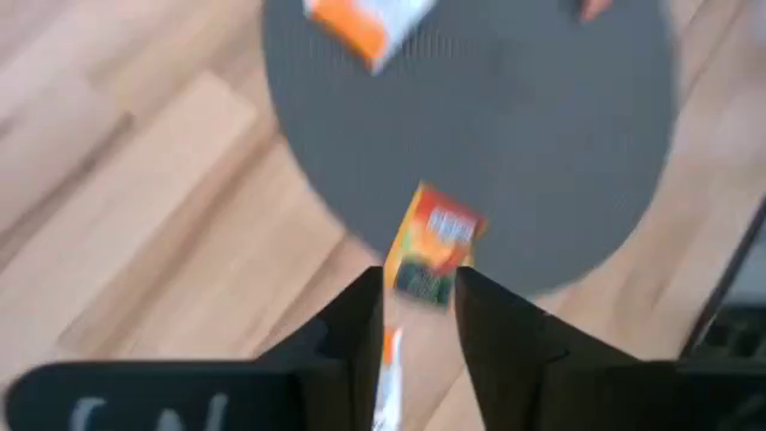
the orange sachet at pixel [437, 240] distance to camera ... 10.9 in
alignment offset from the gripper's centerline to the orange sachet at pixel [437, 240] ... Right: 1.0 in, then down: 2.1 in
